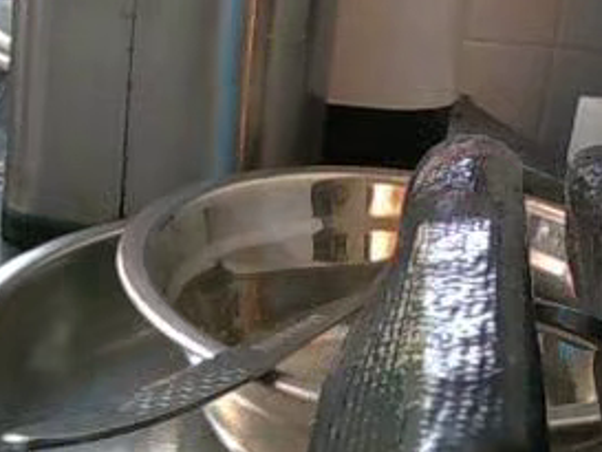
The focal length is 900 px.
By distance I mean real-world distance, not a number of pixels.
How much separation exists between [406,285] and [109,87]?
0.883 feet

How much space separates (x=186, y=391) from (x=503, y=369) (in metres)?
0.110

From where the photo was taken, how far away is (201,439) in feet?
0.761

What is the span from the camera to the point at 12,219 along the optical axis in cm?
34.9

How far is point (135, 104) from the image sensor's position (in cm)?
32.2

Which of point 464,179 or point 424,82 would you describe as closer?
point 464,179

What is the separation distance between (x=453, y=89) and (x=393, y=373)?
0.461 meters

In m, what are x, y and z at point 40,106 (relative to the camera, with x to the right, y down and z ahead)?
(-0.093, -0.044, 0.332)

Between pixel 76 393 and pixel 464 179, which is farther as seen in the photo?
pixel 76 393

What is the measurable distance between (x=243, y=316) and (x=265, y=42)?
111mm

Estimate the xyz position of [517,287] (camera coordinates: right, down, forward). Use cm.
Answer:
(1.7, 0.5, 6.9)

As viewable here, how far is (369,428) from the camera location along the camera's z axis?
61 mm

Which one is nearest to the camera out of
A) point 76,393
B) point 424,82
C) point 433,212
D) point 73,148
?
point 433,212

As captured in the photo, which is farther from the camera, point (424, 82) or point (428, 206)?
point (424, 82)

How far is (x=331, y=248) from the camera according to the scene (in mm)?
272

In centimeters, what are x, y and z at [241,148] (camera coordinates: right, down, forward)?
(-2.1, -2.9, 33.0)

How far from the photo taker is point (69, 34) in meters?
0.320

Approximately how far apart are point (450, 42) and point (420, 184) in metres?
0.417

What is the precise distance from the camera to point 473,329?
2.51 inches

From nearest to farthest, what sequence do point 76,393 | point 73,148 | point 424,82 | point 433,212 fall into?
point 433,212, point 76,393, point 73,148, point 424,82

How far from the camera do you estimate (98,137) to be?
32.8 cm

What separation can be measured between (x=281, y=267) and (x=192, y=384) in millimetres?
103

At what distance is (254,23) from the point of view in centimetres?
31.4
